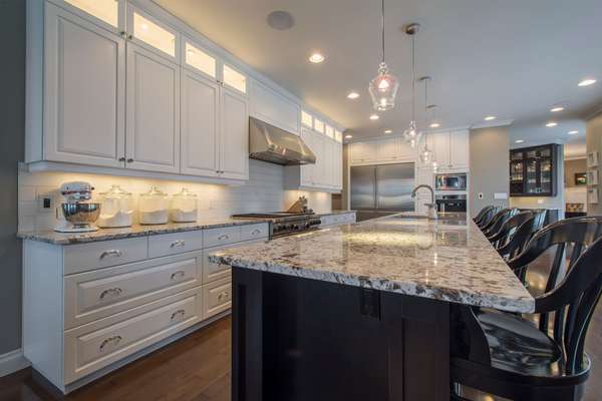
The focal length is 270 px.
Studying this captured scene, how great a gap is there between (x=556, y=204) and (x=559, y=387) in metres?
8.83

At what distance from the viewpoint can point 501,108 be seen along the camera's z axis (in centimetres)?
440

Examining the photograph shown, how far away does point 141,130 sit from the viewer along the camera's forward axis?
81.3 inches

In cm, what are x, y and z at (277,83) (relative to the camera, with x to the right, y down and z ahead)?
(-30, -150, 352)

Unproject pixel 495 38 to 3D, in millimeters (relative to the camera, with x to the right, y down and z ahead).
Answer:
(1770, -1477, 2494)

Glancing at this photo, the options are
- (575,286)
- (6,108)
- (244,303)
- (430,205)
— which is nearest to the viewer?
(575,286)

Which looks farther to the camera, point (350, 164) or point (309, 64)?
point (350, 164)

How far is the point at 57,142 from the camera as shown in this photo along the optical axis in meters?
1.63

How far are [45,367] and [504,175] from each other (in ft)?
21.7

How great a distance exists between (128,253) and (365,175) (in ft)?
17.4

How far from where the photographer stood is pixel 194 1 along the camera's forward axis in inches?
81.4

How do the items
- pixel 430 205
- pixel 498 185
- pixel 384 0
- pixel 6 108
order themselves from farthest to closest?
pixel 498 185 → pixel 430 205 → pixel 384 0 → pixel 6 108

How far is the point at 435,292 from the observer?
1.77 ft

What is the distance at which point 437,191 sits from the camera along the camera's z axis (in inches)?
223

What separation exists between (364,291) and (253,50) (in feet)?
8.95

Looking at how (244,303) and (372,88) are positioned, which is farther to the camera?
(372,88)

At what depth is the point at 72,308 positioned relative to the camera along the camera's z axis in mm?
1467

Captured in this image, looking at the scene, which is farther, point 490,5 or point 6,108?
point 490,5

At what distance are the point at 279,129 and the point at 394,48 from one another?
1.58 metres

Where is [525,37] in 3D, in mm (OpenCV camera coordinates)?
(2034, -1479, 2482)

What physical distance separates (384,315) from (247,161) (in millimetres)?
2673

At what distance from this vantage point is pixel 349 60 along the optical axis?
114 inches

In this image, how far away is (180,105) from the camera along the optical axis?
2.35 m
